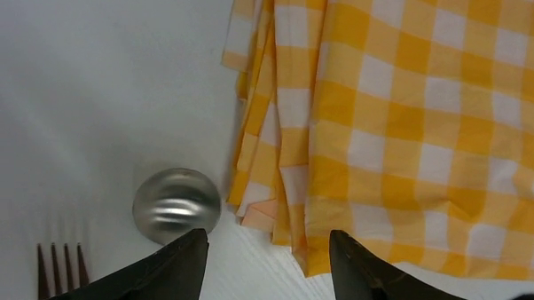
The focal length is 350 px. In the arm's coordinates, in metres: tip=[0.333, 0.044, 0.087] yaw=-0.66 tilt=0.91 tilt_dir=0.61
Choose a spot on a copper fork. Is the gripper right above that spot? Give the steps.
Copper fork: pixel (42, 286)
Going straight down, the gripper lands at: (236, 216)
Gap right in the picture ≈ -0.104 m
Gap up in the picture ≈ -0.035 m
Picture right, in the arm's axes = (cos(yaw), sin(yaw)) = (cos(-0.66), sin(-0.66)) = (0.790, -0.613)
Picture up, in the arm's axes = (-sin(yaw), cos(yaw)) = (0.613, 0.790)
Move = gap right × picture right + gap up × picture up = -0.104 × (0.790, -0.613) + (-0.035) × (0.613, 0.790) = (-0.104, 0.036) m
Goal = tip + move = (0.333, 0.044) + (-0.104, 0.036) = (0.229, 0.080) m
Distance to move = √((-0.104)² + 0.036²) = 0.110 m
Lined up (within 0.02 m)? 0.110 ≥ 0.02, so no
